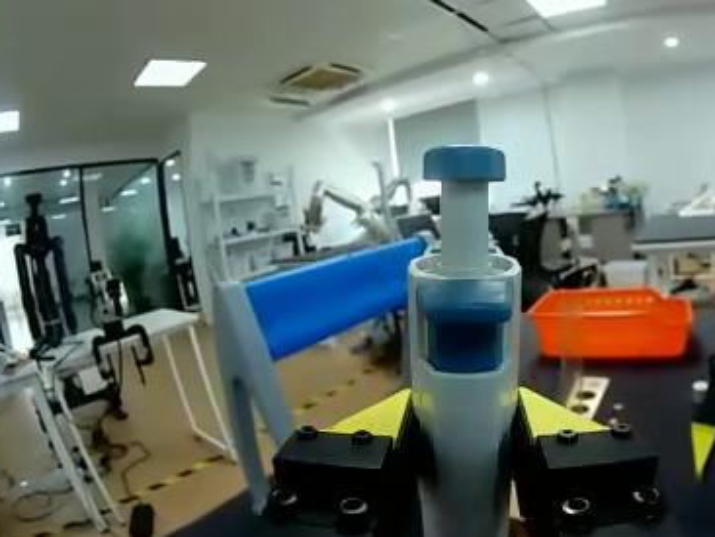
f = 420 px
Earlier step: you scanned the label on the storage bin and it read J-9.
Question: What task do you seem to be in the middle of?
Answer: Handling a grey and blue cylindrical part

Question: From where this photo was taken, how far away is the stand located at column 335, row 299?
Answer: 390 millimetres

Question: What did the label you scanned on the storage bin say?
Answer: J-9

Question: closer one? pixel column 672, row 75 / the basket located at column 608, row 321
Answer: the basket located at column 608, row 321

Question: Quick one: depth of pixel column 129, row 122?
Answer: 4517 millimetres

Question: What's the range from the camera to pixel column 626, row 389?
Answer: 496 millimetres

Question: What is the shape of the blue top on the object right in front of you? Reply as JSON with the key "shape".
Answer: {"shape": "round disc"}

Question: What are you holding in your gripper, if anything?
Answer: A grey cylinder with a blue cap

